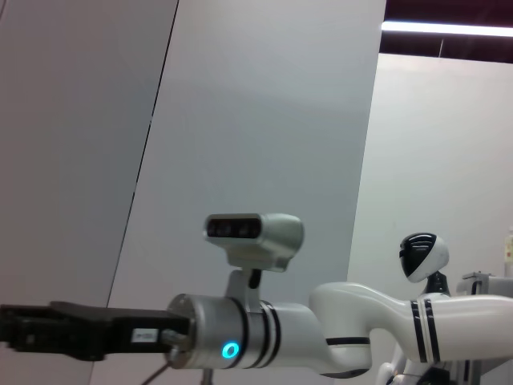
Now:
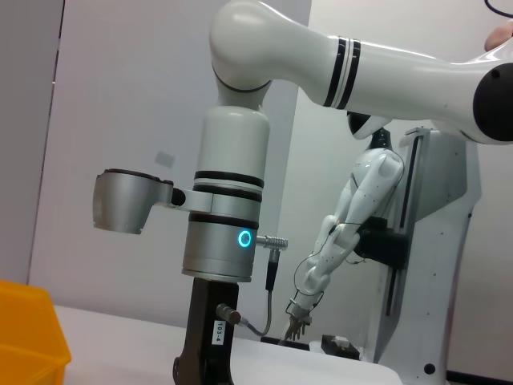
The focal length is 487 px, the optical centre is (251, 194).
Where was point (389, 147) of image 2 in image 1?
[447, 291]
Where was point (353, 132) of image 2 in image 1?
[408, 275]
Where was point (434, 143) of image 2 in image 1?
[495, 289]
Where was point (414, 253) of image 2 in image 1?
out of view
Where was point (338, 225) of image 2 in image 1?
[396, 376]
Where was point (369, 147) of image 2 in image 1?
[425, 291]
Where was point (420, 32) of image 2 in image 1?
[469, 177]
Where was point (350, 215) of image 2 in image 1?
[408, 368]
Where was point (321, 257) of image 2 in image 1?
out of view
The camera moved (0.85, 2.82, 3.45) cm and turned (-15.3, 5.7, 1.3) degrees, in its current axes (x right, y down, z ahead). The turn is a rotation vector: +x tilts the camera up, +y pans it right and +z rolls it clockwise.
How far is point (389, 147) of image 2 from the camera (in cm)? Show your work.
Match in image 1: (447, 291)
Lens distortion: small
Without the rotation = (447, 291) rotated by (15.3, -5.7, -1.3) degrees = (391, 155)
Disparity in y = 155 − 147 = 8 px, too small to triangulate
Depth by eye ≈ 205.9 cm
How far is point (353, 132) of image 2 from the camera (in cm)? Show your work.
Match in image 1: (408, 275)
Lens distortion: small
Without the rotation = (408, 275) rotated by (15.3, -5.7, -1.3) degrees = (355, 141)
Disparity in y = 141 − 132 = 9 px, too small to triangulate
Depth by eye ≈ 209.8 cm
